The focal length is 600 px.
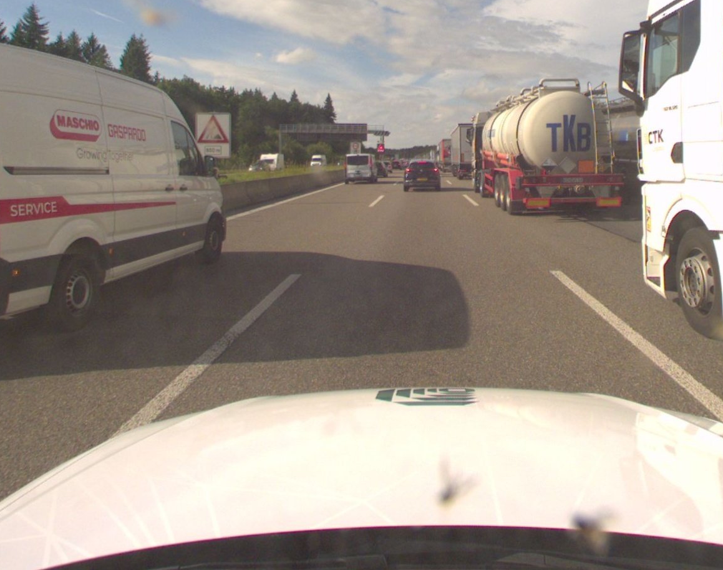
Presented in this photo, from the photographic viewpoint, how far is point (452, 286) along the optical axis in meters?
7.35

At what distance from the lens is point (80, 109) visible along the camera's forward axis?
5.87 m

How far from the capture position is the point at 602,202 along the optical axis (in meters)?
13.7

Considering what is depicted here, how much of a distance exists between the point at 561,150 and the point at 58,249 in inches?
447

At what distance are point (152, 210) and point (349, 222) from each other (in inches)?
327

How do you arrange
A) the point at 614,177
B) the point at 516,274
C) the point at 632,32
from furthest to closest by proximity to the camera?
the point at 614,177
the point at 516,274
the point at 632,32

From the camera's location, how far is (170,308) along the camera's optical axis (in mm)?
6637

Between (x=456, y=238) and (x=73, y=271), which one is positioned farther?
(x=456, y=238)

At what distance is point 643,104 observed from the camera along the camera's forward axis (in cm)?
577

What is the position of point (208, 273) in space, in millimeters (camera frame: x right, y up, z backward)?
(-2088, 205, -8847)

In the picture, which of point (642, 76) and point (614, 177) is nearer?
point (642, 76)

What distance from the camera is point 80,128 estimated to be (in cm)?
588

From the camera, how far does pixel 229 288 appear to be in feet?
25.4

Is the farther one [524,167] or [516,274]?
[524,167]

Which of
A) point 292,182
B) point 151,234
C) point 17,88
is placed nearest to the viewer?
point 17,88

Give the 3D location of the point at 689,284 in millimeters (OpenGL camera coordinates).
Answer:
(2941, -8, -5264)

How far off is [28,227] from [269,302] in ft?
8.19

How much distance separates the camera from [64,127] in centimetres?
561

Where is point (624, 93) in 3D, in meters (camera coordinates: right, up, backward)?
(2.77, 1.95, -5.86)

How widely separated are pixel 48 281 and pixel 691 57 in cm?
608

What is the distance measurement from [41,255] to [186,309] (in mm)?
1584

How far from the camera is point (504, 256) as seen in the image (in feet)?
30.4

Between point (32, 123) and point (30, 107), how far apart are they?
0.13 m
